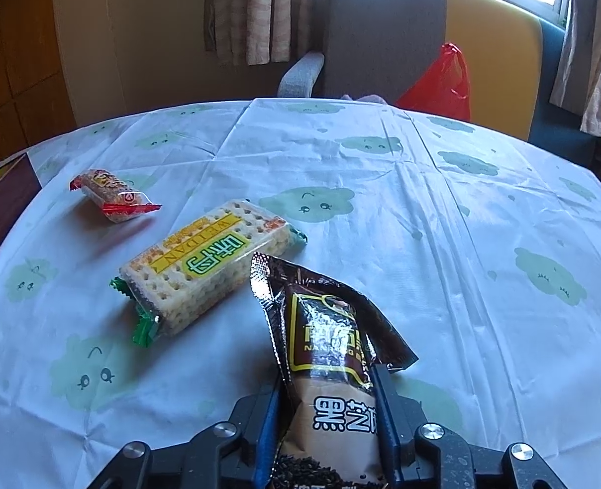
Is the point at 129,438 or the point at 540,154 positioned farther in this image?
the point at 540,154

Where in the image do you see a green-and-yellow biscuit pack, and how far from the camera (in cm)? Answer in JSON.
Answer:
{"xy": [206, 263], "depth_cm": 14.9}

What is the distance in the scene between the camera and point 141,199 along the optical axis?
0.684 feet

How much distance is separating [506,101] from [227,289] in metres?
1.13

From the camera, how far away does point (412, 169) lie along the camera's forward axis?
25.5cm

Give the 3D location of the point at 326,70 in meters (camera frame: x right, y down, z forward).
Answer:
(0.069, -0.573, 0.883)

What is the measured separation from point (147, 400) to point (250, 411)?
6.5 centimetres

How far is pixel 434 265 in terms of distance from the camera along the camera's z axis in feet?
0.56

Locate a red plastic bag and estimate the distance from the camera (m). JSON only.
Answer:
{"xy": [444, 78], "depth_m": 0.525}

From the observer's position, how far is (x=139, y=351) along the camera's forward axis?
5.12 inches

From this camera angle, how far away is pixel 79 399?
10.7 cm

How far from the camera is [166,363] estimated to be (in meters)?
0.13

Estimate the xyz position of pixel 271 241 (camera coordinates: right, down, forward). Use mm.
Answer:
(-15, -2, 166)

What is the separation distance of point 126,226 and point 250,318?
0.14 meters

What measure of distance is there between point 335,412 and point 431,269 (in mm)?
116

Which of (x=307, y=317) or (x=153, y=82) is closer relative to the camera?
(x=307, y=317)

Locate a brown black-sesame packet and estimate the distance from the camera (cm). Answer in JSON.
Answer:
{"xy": [329, 328], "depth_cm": 10.7}

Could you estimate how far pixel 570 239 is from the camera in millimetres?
197

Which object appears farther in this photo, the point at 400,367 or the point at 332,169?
the point at 332,169

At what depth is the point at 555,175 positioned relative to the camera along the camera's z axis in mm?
289

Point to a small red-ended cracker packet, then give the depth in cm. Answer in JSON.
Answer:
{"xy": [111, 192], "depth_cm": 20.0}

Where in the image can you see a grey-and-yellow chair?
[378,29]
